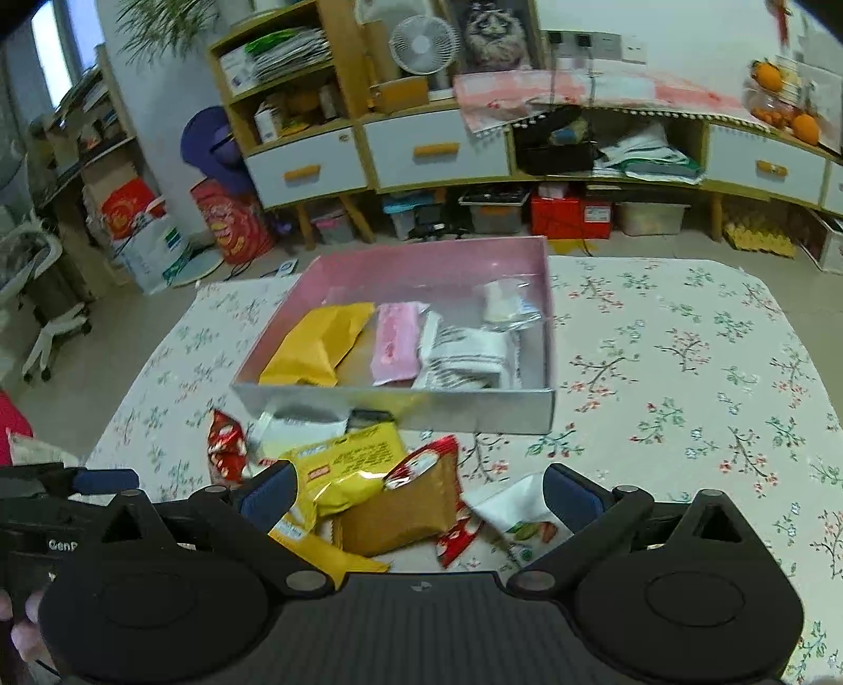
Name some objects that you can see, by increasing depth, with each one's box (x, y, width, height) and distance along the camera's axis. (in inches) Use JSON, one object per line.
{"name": "white snack packet", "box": [462, 473, 111, 94], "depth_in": 7.1}
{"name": "yellow snack packet", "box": [269, 514, 120, 75], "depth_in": 7.6}
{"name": "brown snack packet", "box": [332, 443, 126, 114], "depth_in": 7.7}
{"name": "red snack packet", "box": [418, 435, 64, 134], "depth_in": 8.0}
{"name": "yellow snack packet", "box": [277, 423, 129, 109], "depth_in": 9.1}
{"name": "red snack packet", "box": [208, 409, 39, 74], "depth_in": 10.1}
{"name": "white snack packet", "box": [413, 311, 107, 78], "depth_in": 10.5}
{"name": "clear plastic packet", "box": [483, 278, 60, 53], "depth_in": 11.4}
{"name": "white snack packet", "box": [243, 412, 104, 65], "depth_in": 11.5}
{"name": "pink packet", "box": [370, 302, 58, 84], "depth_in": 11.8}
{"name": "yellow snack packet", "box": [259, 302, 116, 85], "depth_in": 12.1}
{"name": "pink storage box", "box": [232, 237, 323, 197], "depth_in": 16.0}
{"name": "white electric fan", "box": [389, 15, 69, 86], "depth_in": 30.5}
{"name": "red box", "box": [531, 195, 81, 44], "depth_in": 38.0}
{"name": "red gift bag", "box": [191, 179, 82, 86], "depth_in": 48.4}

